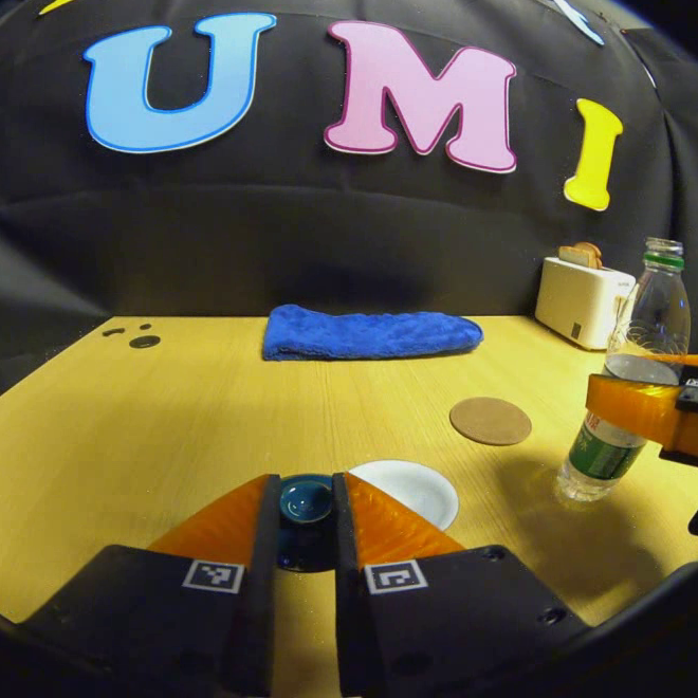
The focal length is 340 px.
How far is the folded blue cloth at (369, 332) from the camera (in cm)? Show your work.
Physical span: about 36.0 cm
Edge pixels: (264, 332), (482, 332)
Span in the image = 482 - 264 = 218 px
Distance = focal length * physical span / span in the image = 340 * 36.0 / 218 = 56.1 cm
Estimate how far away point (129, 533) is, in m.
0.185
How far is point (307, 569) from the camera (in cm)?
9.4
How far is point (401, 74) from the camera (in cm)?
40.8
